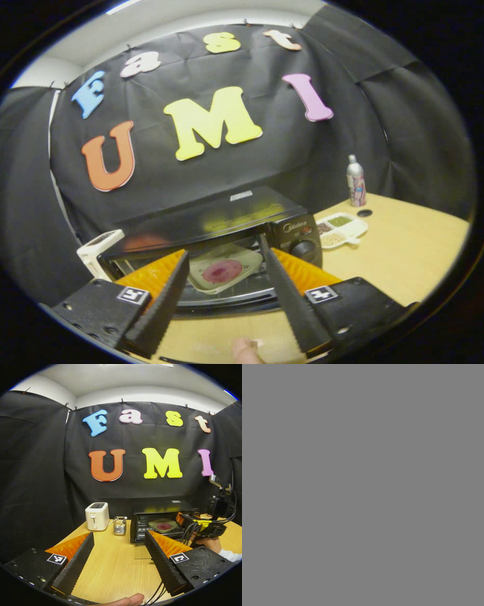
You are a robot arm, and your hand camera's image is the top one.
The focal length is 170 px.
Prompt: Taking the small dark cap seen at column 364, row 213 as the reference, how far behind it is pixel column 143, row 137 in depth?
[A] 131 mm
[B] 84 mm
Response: [A] 131 mm

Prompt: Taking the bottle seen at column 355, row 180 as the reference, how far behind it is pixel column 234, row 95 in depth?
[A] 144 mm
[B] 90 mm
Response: [A] 144 mm

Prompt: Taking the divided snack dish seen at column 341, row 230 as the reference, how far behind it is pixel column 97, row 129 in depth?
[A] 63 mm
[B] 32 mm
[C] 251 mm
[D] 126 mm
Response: [D] 126 mm

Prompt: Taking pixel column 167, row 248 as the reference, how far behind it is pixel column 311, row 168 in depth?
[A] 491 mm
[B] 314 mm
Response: [A] 491 mm

